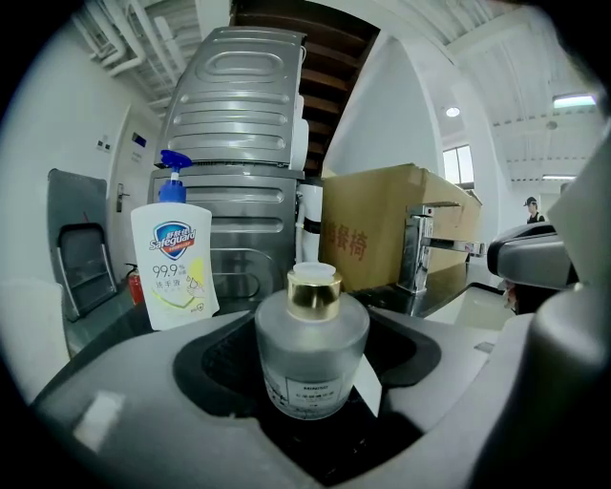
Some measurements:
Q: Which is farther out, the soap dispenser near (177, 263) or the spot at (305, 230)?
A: the spot at (305, 230)
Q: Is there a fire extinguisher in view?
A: Yes, on the left.
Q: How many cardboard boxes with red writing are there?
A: Just one.
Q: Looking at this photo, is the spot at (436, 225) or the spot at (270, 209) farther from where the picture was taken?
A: the spot at (270, 209)
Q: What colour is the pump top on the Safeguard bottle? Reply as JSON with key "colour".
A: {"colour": "blue"}
